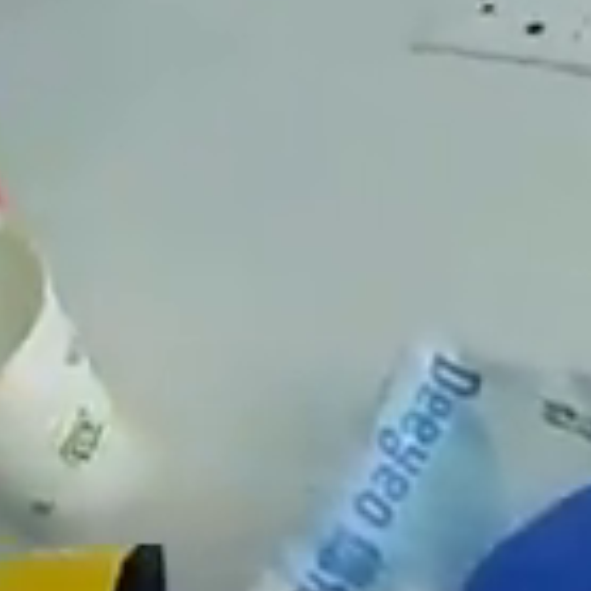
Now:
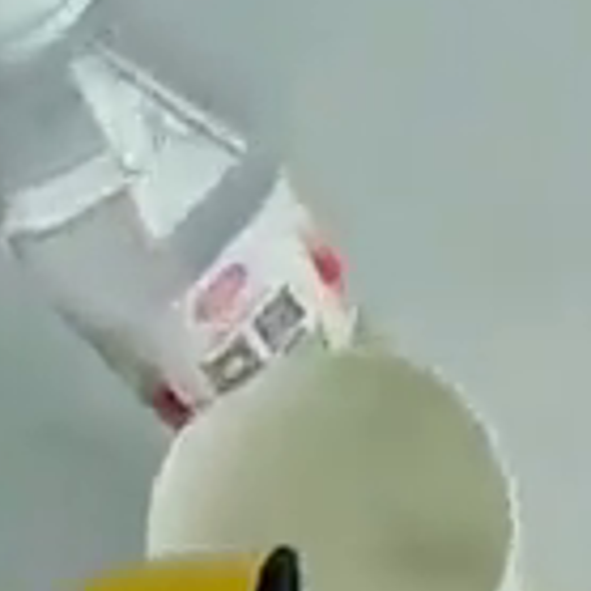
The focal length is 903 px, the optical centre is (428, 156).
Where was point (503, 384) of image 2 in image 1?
[135, 308]
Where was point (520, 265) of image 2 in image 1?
[161, 232]
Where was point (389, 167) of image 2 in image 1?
[84, 175]
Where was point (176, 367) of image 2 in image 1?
out of view
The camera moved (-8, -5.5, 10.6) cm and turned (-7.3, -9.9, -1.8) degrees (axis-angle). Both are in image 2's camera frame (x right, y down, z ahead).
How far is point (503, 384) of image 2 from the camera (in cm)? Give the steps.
Match in image 1: (135, 308)
Lens distortion: too large to triangulate
Depth by eye: about 26.3 cm
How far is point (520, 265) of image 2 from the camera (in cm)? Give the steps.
Match in image 1: (161, 232)
Lens distortion: too large to triangulate
Depth by eye: about 29.4 cm
